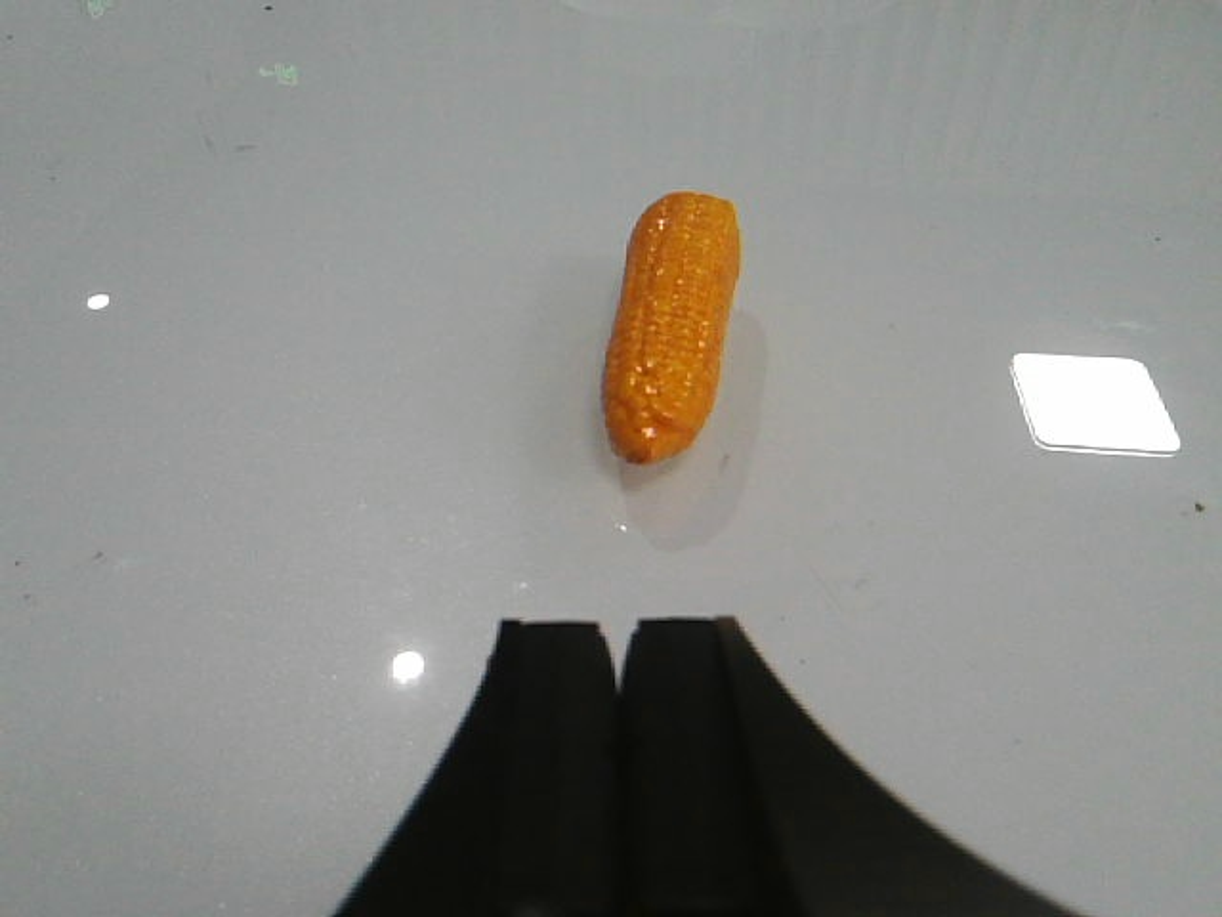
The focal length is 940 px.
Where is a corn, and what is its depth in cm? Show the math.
Position in the image: (673, 323)
Endpoints: (615, 319), (726, 338)
Apparent span = sqrt((726 - 615)^2 + (338 - 319)^2) = 113 px
True span ≈ 3.9 cm
Distance from the camera = focal length * true span / apparent span = 940 * 3.9 / 113 = 32.4 cm
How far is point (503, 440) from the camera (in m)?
0.327
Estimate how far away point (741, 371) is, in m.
0.355
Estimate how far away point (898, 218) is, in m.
0.440
